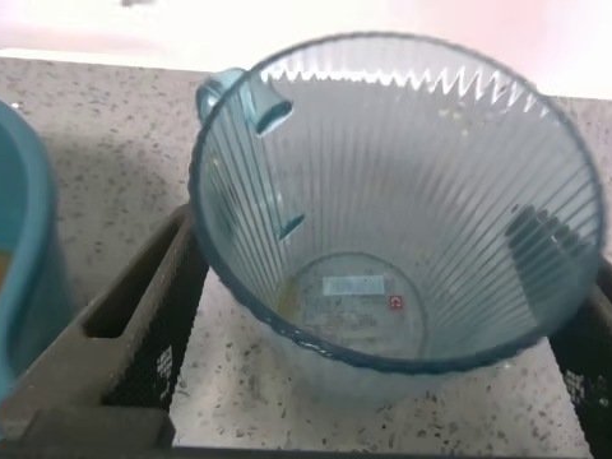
The z-distance from the camera to pixel <31, 393> is 7 centimeters.
The z-distance from the camera to pixel <390, 279> is 18 centimeters.
The z-distance from the camera to pixel <52, 427> is 6 centimeters.
The z-distance from the camera to pixel <191, 100> is 25 centimeters.
The z-distance from the camera to pixel <168, 279> is 9 centimeters.
The z-distance from the camera to pixel <42, 222> is 11 centimeters.
Along the camera's viewing axis, pixel <436, 417> is 16 centimeters out.
